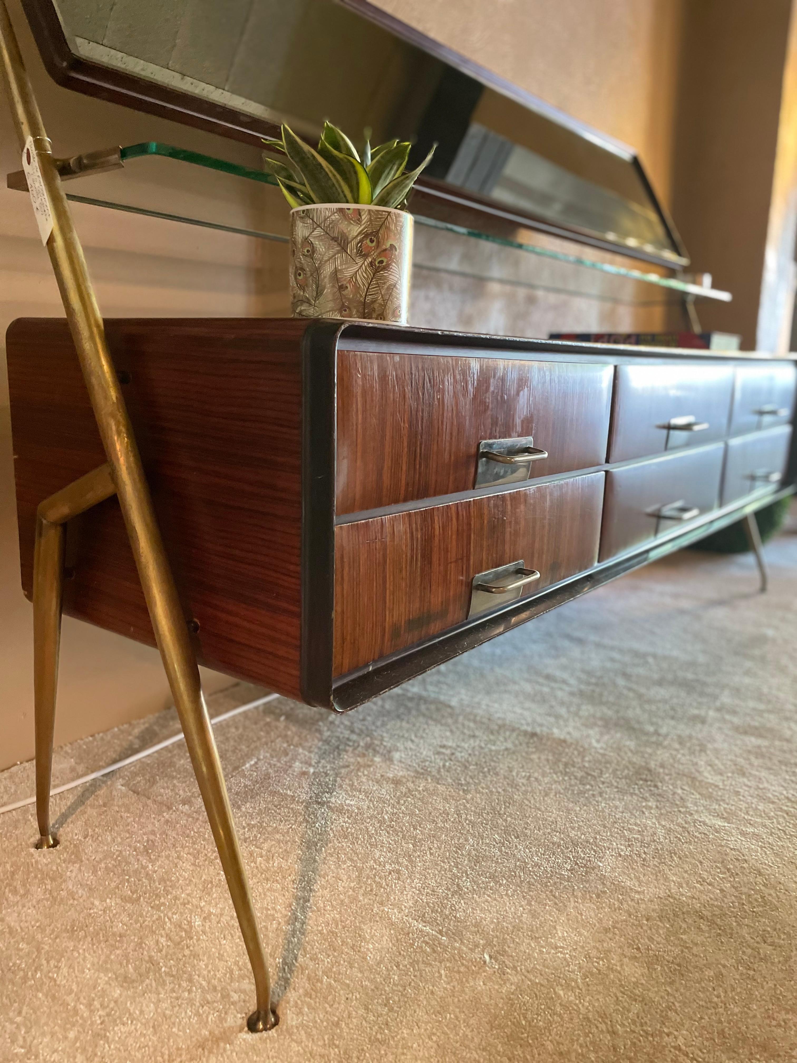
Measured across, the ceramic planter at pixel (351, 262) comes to 119 millimetres.
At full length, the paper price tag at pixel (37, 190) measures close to 100 millimetres.
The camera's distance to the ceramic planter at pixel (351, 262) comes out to 1016 millimetres.
